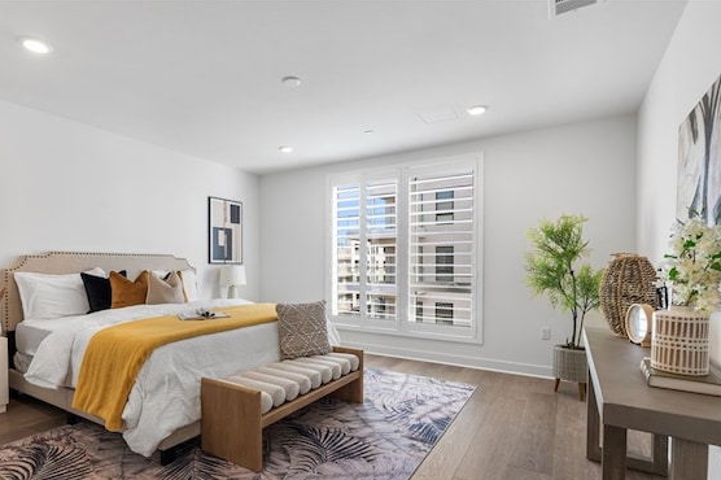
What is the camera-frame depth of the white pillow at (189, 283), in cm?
439.1
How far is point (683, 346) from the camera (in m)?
1.271
